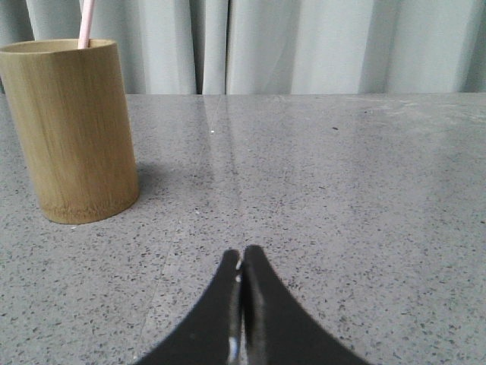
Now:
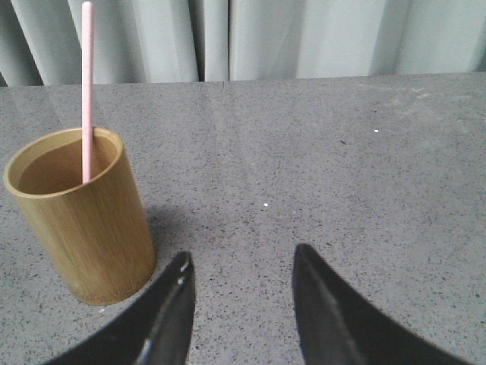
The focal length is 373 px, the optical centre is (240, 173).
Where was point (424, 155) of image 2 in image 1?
[415, 136]
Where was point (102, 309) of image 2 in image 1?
[75, 226]
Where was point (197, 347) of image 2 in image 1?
[175, 254]
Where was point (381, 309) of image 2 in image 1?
[379, 230]
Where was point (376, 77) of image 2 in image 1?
[365, 94]
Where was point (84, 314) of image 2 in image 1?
[54, 230]
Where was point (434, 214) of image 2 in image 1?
[430, 171]
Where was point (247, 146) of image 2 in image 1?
[240, 129]
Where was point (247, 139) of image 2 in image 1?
[241, 126]
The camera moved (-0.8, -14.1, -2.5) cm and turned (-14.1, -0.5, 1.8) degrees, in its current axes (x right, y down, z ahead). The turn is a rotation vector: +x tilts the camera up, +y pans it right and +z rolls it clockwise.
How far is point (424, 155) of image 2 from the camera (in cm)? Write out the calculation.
Same point in image 1: (415, 136)
Lens distortion: small
With the camera's turn undone = (415, 136) rotated by (14.1, 0.5, -1.8) degrees = (427, 33)
Parallax in y = 33 − 155 = -122 px
Pixels from centre = 33 − 173 = -140 px
Depth = (focal length × move down − pixels from centre × move ahead) / parallax = (373 × (-14.1) − (-140) × (-2.5)) / (-122) = (-5259.3 − 350) / (-122) = -5609.3 / (-122) = 46.0 cm
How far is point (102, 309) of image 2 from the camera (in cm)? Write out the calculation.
Same point in image 1: (75, 226)
Lens distortion: small
With the camera's turn undone = (75, 226) rotated by (14.1, 0.5, -1.8) degrees = (80, 139)
Parallax in y = 139 − 309 = -170 px
Pixels from centre = 139 − 173 = -34 px
Depth = (focal length × move down − pixels from centre × move ahead) / parallax = (373 × (-14.1) − (-34) × (-2.5)) / (-170) = (-5259.3 − 85) / (-170) = -5344.3 / (-170) = 31.4 cm
